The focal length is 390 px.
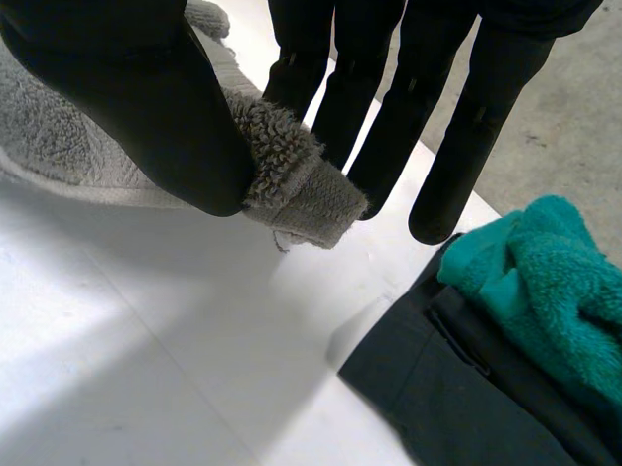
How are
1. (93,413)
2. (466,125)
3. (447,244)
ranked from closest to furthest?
(466,125) < (93,413) < (447,244)

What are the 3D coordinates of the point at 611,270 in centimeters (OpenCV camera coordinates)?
(14.0, 1.7, 18.0)

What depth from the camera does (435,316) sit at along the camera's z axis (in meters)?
0.258

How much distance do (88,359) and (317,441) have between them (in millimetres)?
105

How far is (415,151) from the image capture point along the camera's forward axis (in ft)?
1.827

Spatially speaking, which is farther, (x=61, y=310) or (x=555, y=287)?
(x=555, y=287)

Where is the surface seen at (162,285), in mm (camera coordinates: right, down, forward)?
(-73, 25, 190)

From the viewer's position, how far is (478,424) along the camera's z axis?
0.212 m

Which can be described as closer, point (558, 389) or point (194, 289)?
point (194, 289)

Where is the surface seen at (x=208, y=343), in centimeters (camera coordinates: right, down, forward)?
(-4.8, 5.2, 18.4)

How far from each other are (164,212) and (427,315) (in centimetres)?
18.1

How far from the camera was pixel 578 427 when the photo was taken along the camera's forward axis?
0.218 meters

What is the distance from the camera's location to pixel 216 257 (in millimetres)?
222

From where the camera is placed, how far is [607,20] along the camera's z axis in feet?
1.538

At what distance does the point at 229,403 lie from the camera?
0.557 ft

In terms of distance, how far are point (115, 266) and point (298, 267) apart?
0.358 ft

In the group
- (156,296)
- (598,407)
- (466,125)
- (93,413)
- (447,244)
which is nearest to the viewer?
(466,125)

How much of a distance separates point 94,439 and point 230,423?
0.051 metres

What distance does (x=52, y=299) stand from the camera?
6.24 inches

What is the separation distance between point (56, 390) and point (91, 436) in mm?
22

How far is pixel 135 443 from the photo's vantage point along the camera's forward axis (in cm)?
14.1

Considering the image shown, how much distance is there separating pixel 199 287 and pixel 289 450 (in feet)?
0.290

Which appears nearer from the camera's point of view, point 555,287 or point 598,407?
point 555,287
